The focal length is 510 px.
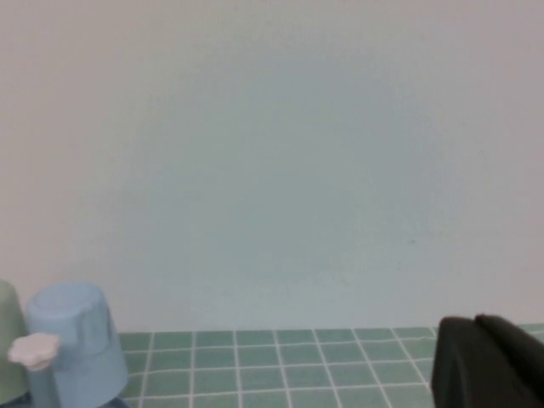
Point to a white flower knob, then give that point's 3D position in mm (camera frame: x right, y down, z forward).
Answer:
(34, 350), at (-136, 82, 305)

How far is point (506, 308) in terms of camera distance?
53.6cm

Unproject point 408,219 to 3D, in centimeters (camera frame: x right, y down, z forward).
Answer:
(13.8, 0.8, 49.7)

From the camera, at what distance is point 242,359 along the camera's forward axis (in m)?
0.475

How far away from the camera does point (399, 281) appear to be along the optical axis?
1.699 ft

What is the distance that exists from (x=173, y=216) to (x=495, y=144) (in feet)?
1.002

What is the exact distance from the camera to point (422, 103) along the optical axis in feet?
1.510

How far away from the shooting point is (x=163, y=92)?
445 millimetres

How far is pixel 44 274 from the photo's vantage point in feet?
1.602

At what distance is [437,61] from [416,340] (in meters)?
0.265

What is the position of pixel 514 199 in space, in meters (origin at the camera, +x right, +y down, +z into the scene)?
(0.240, -0.012, 0.499)

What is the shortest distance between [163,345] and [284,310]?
122mm

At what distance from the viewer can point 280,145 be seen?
1.516ft

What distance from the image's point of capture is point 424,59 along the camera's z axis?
449 mm

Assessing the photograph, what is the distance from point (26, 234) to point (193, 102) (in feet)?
0.642
